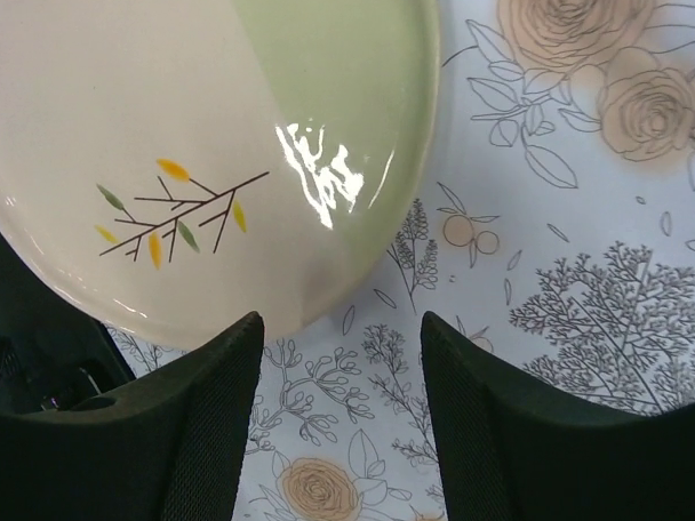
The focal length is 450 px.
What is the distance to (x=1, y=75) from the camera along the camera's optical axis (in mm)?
197

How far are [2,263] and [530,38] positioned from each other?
261mm

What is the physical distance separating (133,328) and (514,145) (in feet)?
0.589

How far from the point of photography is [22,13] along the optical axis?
18.5 centimetres

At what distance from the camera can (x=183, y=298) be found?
0.665 feet

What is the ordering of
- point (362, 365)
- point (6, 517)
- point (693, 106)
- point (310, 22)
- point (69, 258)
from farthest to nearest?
point (69, 258), point (362, 365), point (310, 22), point (693, 106), point (6, 517)

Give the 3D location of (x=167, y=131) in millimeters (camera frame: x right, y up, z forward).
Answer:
(-73, 52, 182)

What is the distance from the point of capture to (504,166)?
0.151m

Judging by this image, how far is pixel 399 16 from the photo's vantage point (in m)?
0.148

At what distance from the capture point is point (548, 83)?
0.141 metres

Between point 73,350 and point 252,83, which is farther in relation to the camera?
point 73,350

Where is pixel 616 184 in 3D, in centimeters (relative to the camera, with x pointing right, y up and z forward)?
(8.6, 2.4, 14.4)

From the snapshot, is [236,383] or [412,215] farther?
[412,215]

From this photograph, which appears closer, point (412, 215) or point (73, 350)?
point (412, 215)

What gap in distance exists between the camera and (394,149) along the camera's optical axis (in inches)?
6.28

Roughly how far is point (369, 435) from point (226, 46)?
0.552 feet

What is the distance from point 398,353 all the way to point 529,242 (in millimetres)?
66

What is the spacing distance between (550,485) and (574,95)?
0.409ft

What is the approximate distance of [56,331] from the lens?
0.231 metres

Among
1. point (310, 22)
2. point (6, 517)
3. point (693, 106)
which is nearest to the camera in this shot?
point (6, 517)

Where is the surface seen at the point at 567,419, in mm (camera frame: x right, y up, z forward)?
(31, -22, 63)

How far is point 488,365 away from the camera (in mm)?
97

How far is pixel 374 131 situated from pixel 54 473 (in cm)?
13.8
